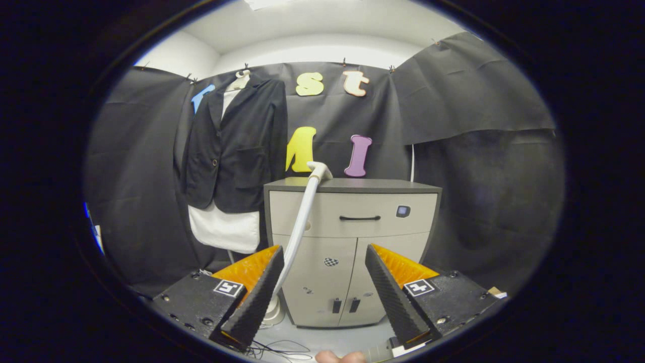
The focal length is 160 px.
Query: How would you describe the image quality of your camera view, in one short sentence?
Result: The view is fairly well lit, with fisheye distortion and black borders around a rounded image.
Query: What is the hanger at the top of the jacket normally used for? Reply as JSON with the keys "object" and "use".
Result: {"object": "hanger", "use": "hanging up clothes so they keep their shape and don't crease"}
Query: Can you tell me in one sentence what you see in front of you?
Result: I see a dark jacket on a hanger with a white garment under it, next to a pale cabinet with a dark top, with colourful letter shapes in front of black curtains and my two gripper jaws in the foreground.
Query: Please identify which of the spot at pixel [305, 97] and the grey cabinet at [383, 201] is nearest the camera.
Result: The grey cabinet at [383, 201]
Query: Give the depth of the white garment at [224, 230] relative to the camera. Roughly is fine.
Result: 483 millimetres
